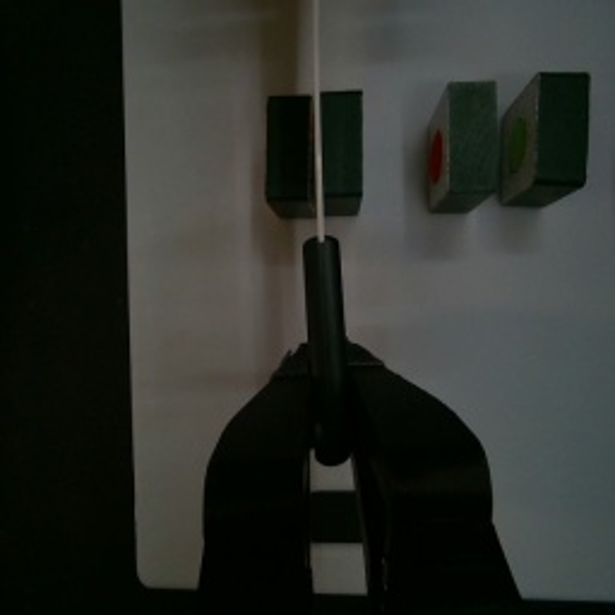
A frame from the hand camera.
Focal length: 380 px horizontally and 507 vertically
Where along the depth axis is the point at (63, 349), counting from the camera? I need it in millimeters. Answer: Close to 220 millimeters.
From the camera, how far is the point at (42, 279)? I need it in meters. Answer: The camera is 0.223 meters from the point at (42, 279).
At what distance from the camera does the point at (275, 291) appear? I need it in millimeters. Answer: Depth: 212 millimeters.
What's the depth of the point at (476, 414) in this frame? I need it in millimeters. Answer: That's 201 millimeters.
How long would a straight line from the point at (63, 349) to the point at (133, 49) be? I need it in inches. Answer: That's roughly 5.6 inches.
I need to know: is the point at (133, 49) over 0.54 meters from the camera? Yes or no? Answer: No
